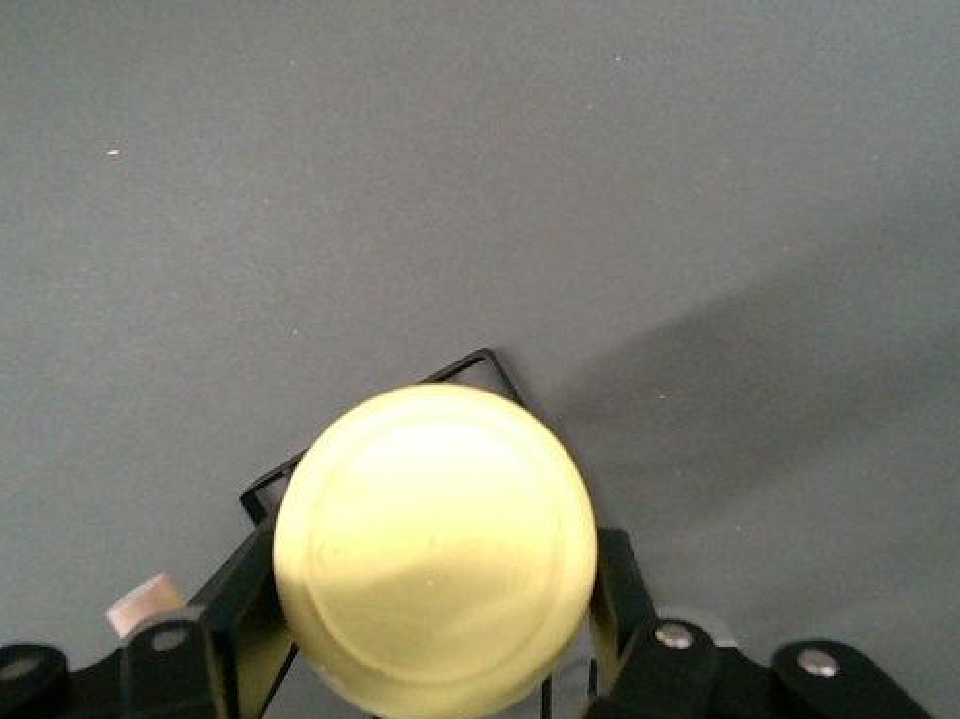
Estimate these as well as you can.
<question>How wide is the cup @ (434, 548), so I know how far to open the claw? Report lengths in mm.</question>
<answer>Approximately 61 millimetres</answer>
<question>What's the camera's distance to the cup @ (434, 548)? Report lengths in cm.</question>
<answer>Approximately 14.0 centimetres</answer>
